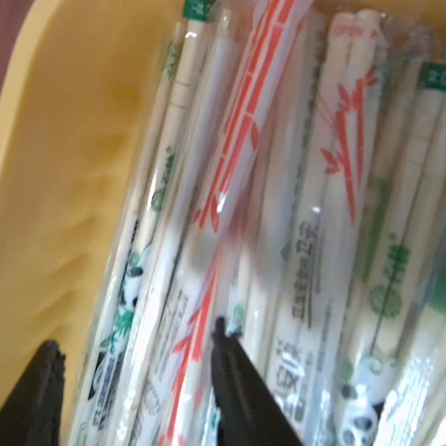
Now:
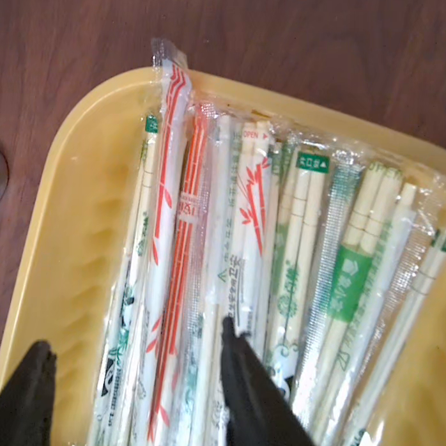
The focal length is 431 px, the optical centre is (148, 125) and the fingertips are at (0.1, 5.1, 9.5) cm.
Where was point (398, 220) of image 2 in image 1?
out of view
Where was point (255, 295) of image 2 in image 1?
[336, 282]
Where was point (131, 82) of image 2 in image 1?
out of view
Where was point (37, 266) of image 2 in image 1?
out of view
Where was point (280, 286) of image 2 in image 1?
[375, 270]
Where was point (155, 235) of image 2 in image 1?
[182, 183]
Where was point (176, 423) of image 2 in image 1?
out of view
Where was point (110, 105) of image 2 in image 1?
out of view
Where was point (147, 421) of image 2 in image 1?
out of view
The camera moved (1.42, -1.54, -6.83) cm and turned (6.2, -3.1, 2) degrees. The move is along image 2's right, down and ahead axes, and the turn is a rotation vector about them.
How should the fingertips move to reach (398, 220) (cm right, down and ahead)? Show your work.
Same point in image 1: out of view, so can't triangulate
Depth: about 16.4 cm
Right of the camera: about 9.6 cm
Down from the camera: about 3.4 cm
Offset = (right, down, depth) - fingertips = (9.6, 3.4, 16.4) - (0.1, 5.1, 9.5) = (9.5, -1.7, 6.9) cm
Between the fingers? no
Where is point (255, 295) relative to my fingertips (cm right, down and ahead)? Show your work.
Same point in image 1: (336, 282)
Lens distortion: small
With the camera's turn undone = (336, 282) rotated by (-6.2, 3.1, -2) degrees = (381, 335)
Disparity in x = 381 - 255 = 126 px
Pixels from centre = 381 - 148 = 233 px
Depth = (focal length * move right - pixels from centre * move ahead) / disparity = (431 * 1.42 - 233 * (-6.83)) / 126 = (612.02 - (-1591.39)) / 126 = 2203.41 / 126 = 17.5 cm
Right of the camera: about 4.4 cm
Down from the camera: about 6.5 cm
Offset = (right, down, depth) - fingertips = (4.4, 6.5, 17.5) - (0.1, 5.1, 9.5) = (4.3, 1.4, 8.0) cm
Between the fingers? no
